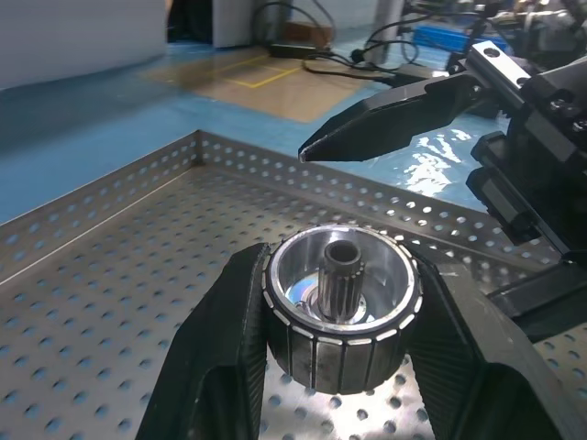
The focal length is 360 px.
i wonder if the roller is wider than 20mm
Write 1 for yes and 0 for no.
1

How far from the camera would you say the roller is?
83mm

